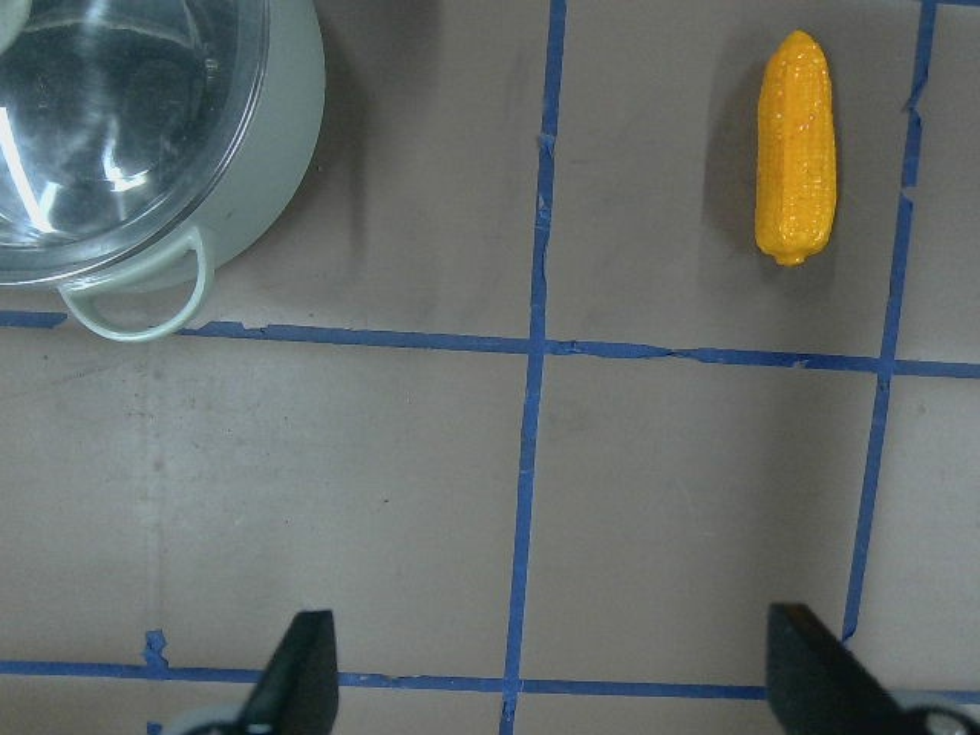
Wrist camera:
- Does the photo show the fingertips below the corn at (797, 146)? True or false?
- True.
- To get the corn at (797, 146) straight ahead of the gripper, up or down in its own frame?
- You'd move up.
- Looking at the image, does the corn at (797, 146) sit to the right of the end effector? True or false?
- True.
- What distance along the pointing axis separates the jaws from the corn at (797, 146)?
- 0.266 m more.
